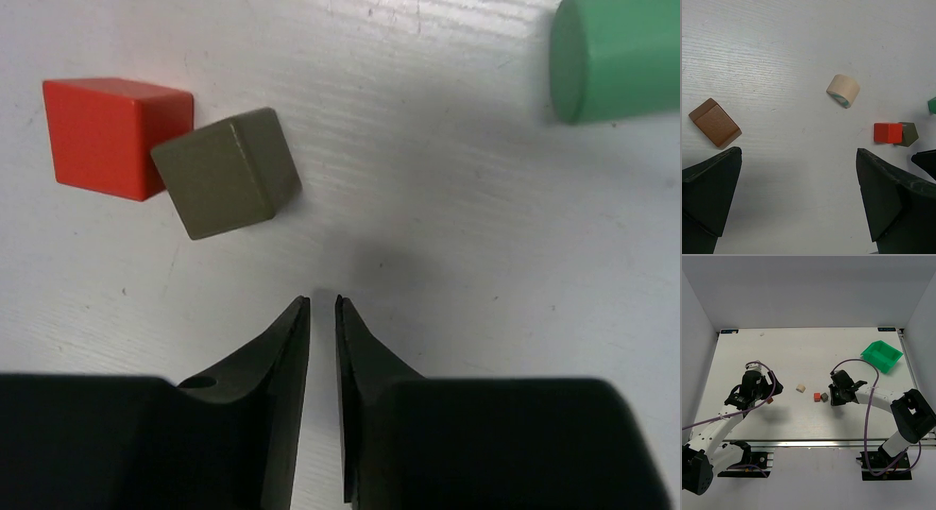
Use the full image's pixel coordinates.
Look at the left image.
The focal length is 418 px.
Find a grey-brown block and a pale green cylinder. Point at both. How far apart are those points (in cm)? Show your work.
Grey-brown block: pixel (225, 172), depth ≈ 11.2 cm
Pale green cylinder: pixel (617, 58), depth ≈ 8.6 cm
Offset across the image ≈ 9.1 cm
Depth offset = 11.2 - 8.6 = 2.6 cm
Straight-line distance = √(offset across the image² + depth offset²) = √(9.1² + 2.6²) = 9.5 cm
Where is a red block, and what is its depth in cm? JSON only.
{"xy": [118, 136], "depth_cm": 11.4}
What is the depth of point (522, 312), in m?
0.143
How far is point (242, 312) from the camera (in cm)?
16.8
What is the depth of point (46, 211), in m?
0.168
